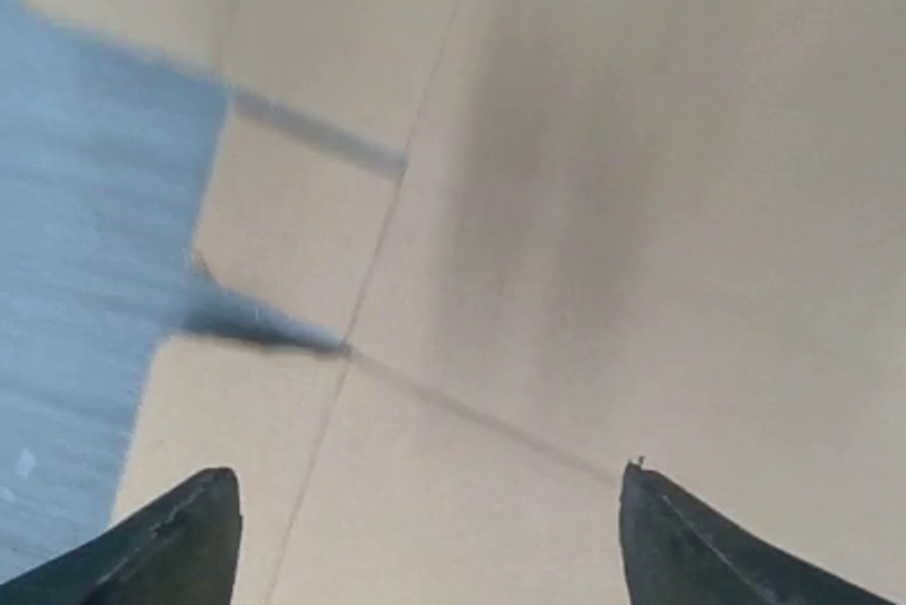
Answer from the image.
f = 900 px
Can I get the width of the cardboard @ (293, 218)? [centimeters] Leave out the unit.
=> 5.7
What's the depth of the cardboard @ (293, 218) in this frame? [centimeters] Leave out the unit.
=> 27.4
